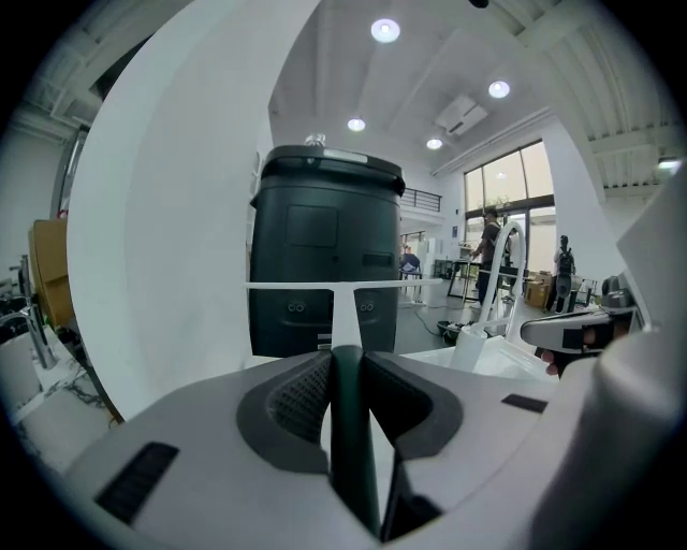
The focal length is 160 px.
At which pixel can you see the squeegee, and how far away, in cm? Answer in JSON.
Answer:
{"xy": [341, 323], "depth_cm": 12.3}

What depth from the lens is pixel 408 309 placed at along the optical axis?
6.983ft

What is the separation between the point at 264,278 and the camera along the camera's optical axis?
0.469 meters

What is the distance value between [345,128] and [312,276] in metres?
5.905

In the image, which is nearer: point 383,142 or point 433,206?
point 383,142

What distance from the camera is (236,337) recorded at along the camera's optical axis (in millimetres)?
259

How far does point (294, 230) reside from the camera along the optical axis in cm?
45.8

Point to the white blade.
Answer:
[302, 285]

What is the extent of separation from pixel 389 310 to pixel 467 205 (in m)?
6.855

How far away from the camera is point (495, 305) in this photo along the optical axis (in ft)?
6.722

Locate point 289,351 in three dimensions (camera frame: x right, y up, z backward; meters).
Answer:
(-0.190, -0.267, -0.498)

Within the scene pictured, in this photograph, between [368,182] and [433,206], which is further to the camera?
[433,206]

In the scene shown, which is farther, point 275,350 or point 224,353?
point 275,350

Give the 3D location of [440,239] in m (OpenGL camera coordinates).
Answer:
(3.610, 1.276, -5.604)

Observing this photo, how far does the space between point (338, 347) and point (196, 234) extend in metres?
0.210

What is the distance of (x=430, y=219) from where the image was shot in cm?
565.0

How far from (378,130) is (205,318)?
633.3cm

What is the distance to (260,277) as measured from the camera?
1.543 ft

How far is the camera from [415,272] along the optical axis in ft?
10.670
